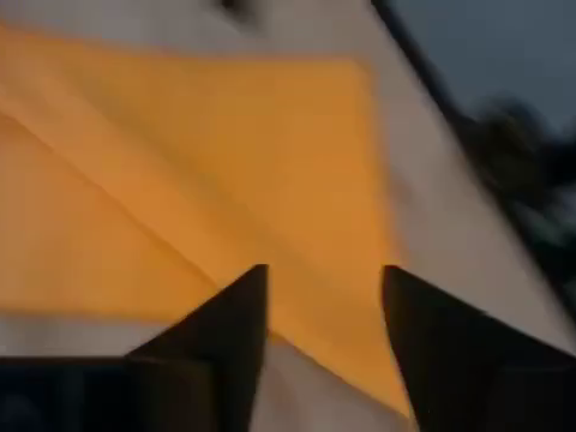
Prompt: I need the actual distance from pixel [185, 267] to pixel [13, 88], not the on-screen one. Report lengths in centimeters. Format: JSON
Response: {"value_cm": 19.2}

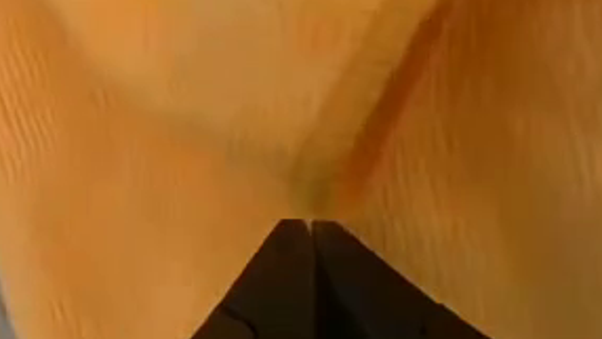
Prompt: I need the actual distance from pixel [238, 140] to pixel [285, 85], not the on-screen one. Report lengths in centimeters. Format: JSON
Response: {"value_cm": 1.5}

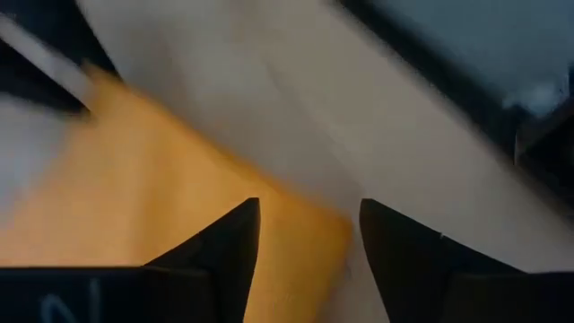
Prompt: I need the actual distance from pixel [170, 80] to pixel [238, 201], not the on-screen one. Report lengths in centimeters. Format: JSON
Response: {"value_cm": 10.8}

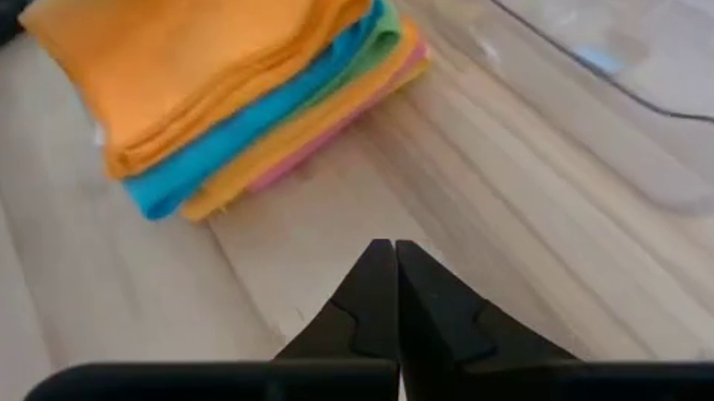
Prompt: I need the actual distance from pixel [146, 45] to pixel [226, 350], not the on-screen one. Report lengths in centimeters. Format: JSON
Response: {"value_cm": 19.8}

